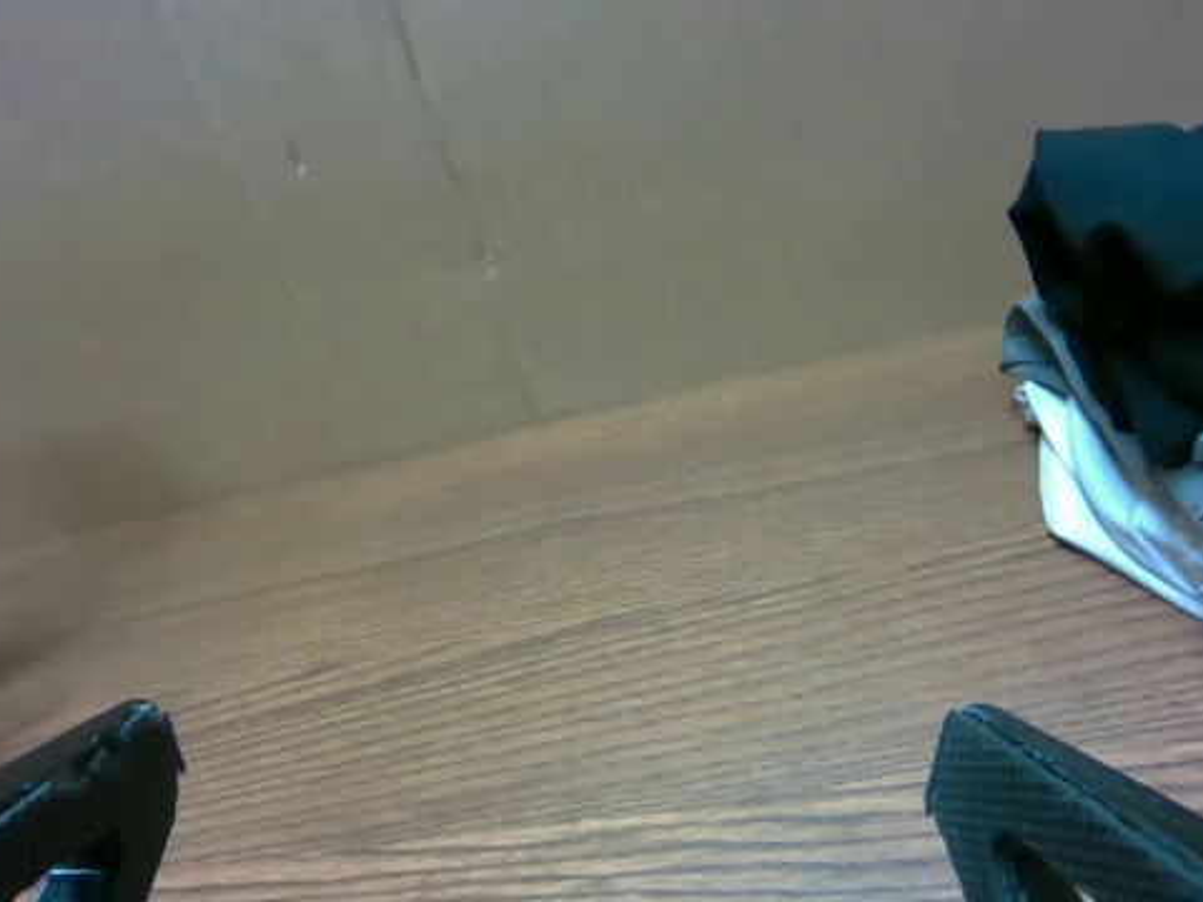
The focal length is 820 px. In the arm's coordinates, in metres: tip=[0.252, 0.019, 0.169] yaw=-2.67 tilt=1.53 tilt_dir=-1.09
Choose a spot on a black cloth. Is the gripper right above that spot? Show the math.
Black cloth: at (1189, 226)
Where the gripper would land: below the image
Error right in the image ≈ 0.192 m
Error up in the image ≈ 0.184 m
Image right, in the arm's axes = (cos(yaw), sin(yaw)) = (cos(-2.67), sin(-2.67)) = (-0.891, -0.454)
Image up, in the arm's axes = (-sin(yaw), cos(yaw)) = (0.454, -0.891)
Move = error right × image right + error up × image up = 0.192 × (-0.891, -0.454) + 0.184 × (0.454, -0.891) = (-0.088, -0.251) m
Target = tip + move = (0.252, 0.019) + (-0.088, -0.251) = (0.164, -0.232) m
Distance to move = √((-0.088)² + (-0.251)²) = 0.266 m
Lined up (within 0.02 m)? 0.266 ≥ 0.02, so no
